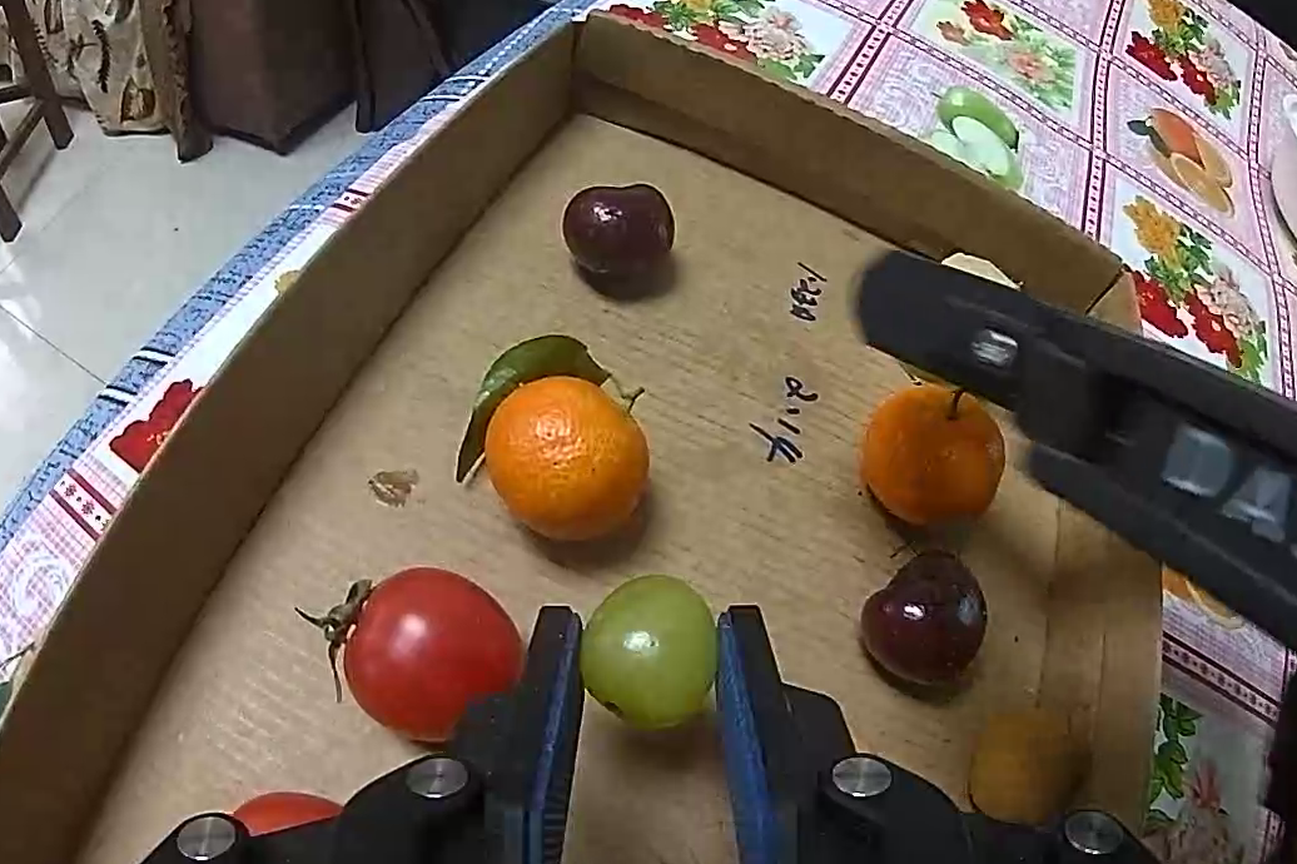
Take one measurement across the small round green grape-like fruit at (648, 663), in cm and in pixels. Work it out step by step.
Physical size ≈ 2.5 cm
Opposite edges: (648, 575), (648, 728)
Apparent size = 728 - 575 = 153 px
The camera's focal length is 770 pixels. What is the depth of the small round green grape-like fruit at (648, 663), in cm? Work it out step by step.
Depth = focal length · physical size / apparent size = 770 · 2.5 / 153 = 12.6 cm
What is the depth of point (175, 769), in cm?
12.7
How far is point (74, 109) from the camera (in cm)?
133.4
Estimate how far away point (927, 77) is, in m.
0.315
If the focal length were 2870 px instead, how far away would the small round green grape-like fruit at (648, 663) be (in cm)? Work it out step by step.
Depth = focal length · physical size / apparent size = 2870 · 2.5 / 153 = 46.9 cm
